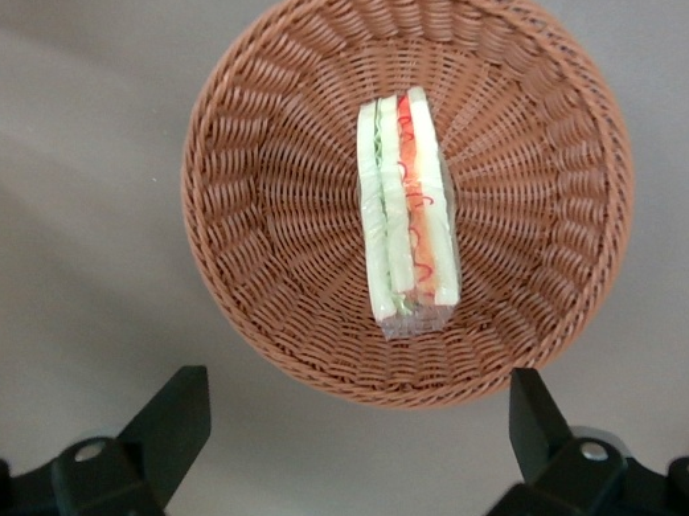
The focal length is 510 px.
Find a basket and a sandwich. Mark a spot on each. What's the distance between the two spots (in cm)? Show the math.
Basket: at (259, 204), depth: about 38.6 cm
Sandwich: at (407, 204), depth: about 28.4 cm
Gap across the image: about 11.0 cm
Depth gap = 38.6 - 28.4 = 10.2 cm
Distance = sqrt(gap across the image^2 + depth gap^2) = sqrt(11.0^2 + 10.2^2) = 15.0 cm
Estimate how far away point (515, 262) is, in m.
0.375
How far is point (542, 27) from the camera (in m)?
0.301
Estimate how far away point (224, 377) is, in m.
0.431
